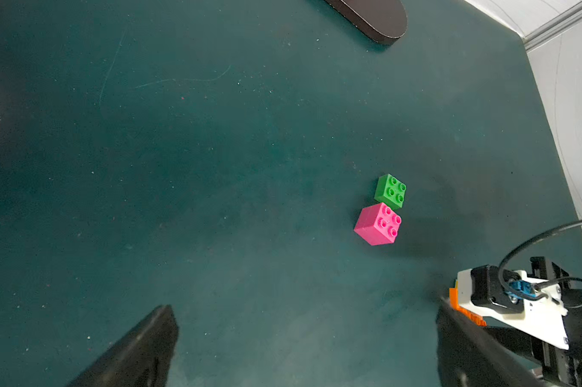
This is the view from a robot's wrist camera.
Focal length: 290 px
The green square brick @ [391, 189] is on the left or the right of the end effector?

The green square brick @ [391, 189]? right.

The pink brick @ [379, 221] is on the left or the right of the end effector?

The pink brick @ [379, 221]? right.

Would the green square brick @ [391, 189] remain out ahead of the end effector after it moves 200 mm forward?

Yep.

how far is the pink brick @ [379, 221] in front of gripper along the direction its pointing

191 mm forward.

